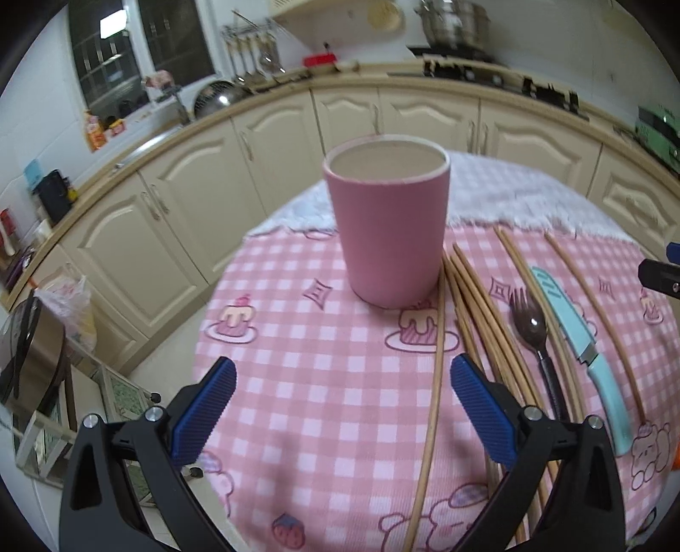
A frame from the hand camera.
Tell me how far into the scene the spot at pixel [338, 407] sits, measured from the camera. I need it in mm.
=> The spot at pixel [338, 407] sits about 160 millimeters away.
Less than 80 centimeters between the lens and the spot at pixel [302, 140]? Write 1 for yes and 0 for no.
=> 0
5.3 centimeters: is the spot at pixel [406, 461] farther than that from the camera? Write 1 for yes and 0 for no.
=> 1
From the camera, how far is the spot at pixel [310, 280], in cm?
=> Close to 23.8 centimeters.
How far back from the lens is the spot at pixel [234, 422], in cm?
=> Approximately 15.8 centimeters.
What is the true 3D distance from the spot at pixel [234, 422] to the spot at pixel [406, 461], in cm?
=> I'd say 12.1 centimeters.
